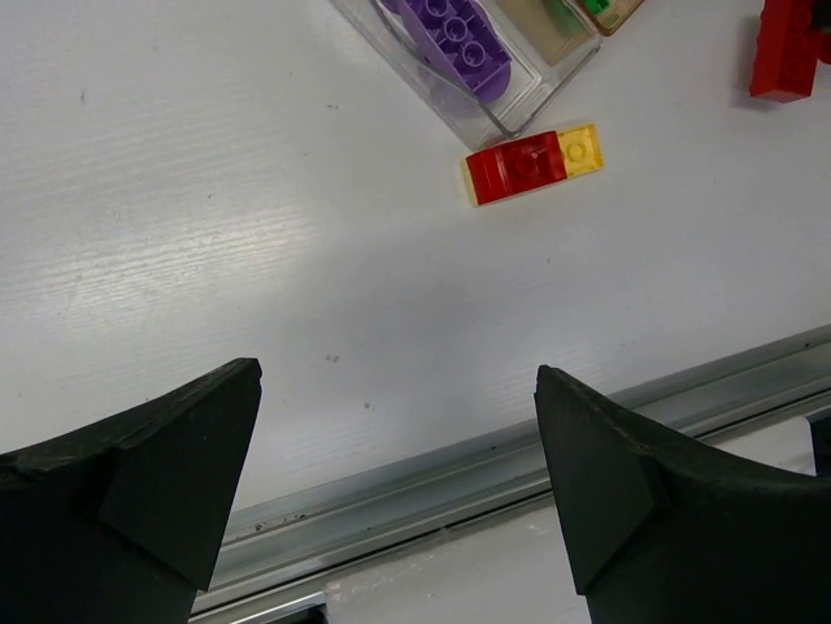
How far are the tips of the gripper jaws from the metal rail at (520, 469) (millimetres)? Around 264 millimetres to the metal rail at (520, 469).
